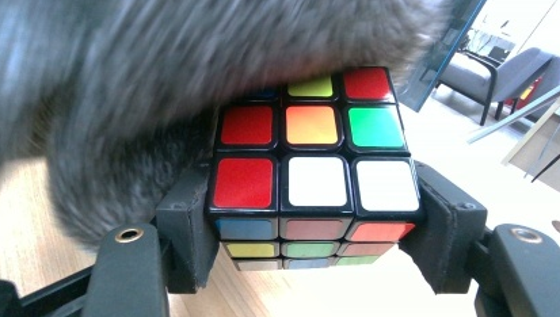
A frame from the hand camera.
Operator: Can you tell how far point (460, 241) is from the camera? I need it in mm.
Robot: 68 mm or so.
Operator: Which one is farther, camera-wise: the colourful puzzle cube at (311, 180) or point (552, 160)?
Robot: The more distant is point (552, 160).
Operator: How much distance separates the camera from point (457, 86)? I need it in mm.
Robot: Roughly 2767 mm.
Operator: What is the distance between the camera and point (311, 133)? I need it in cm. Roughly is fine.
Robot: 9 cm.
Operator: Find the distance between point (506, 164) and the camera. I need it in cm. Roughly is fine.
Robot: About 136 cm.
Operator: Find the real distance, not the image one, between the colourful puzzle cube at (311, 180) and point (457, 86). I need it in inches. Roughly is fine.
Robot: Roughly 128 in in a straight line.
